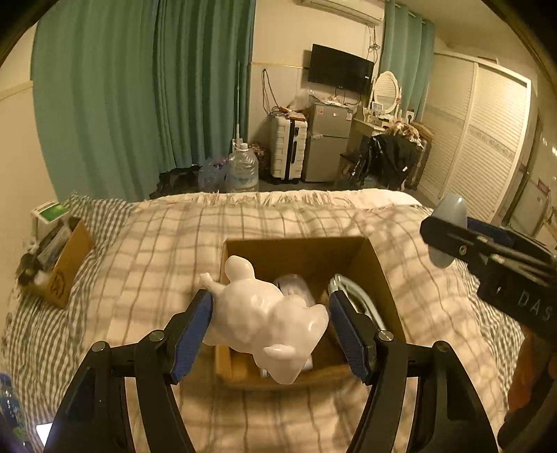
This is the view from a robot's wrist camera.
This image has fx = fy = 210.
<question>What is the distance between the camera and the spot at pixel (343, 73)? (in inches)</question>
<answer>63.3 in.</answer>
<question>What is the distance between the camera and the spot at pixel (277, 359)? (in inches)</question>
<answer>3.5 in.</answer>
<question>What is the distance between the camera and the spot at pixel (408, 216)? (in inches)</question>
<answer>17.3 in.</answer>
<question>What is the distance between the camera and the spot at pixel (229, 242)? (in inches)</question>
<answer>11.4 in.</answer>
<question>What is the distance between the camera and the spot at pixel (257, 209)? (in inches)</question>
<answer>20.0 in.</answer>
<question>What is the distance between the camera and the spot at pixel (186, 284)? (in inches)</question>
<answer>12.8 in.</answer>
